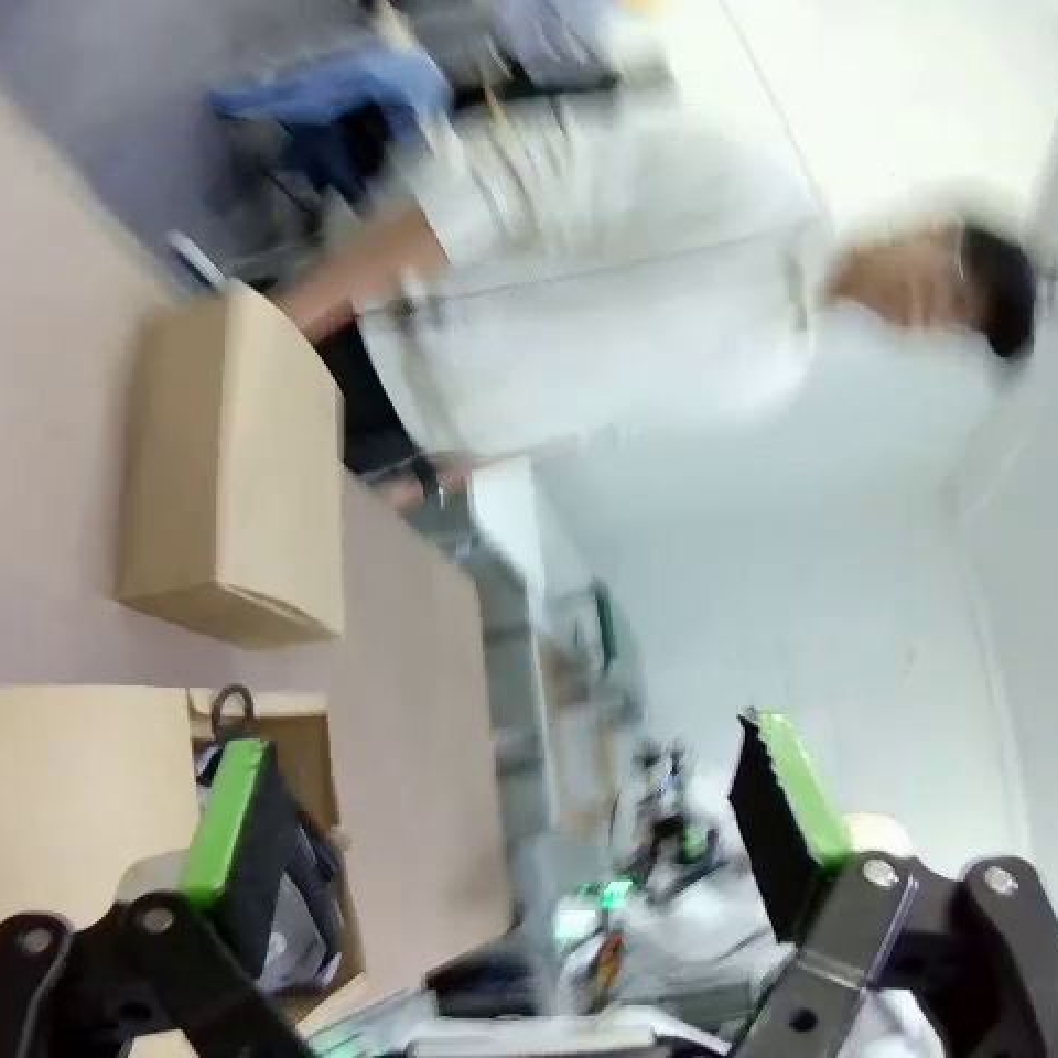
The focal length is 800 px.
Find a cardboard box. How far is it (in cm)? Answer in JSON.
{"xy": [234, 483], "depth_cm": 52.6}
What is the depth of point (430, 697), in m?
1.054
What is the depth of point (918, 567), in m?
3.454
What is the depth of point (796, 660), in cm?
352.6
